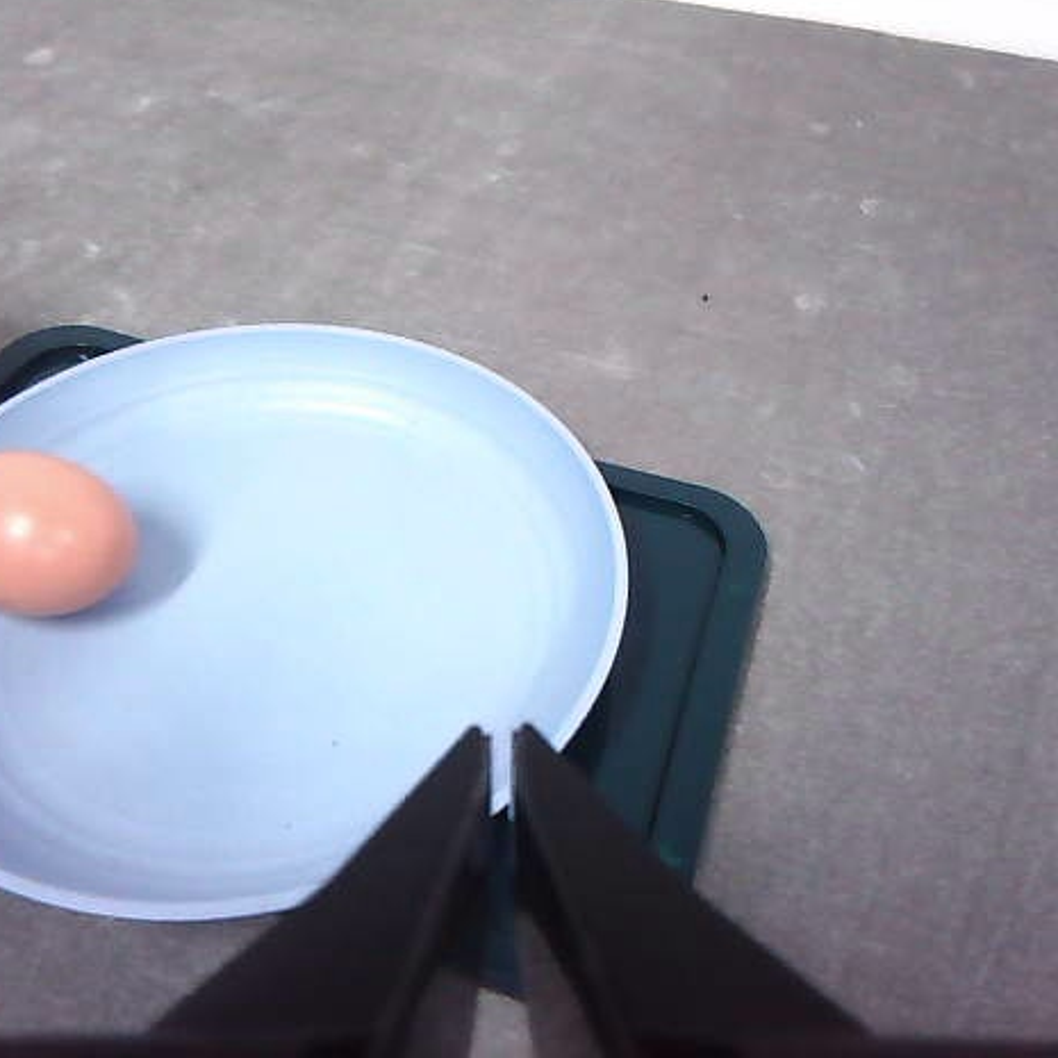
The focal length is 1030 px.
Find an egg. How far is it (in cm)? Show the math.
Pixel: (28, 533)
Edges: (28, 451), (28, 615)
Size in the image = 615 − 451 = 164 px
Real size ≈ 4.4 cm
Distance from the camera = focal length × real size / size in the image = 1030 × 4.4 / 164 = 27.6 cm
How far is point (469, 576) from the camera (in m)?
0.296
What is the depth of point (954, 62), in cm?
56.1
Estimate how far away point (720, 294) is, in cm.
41.1
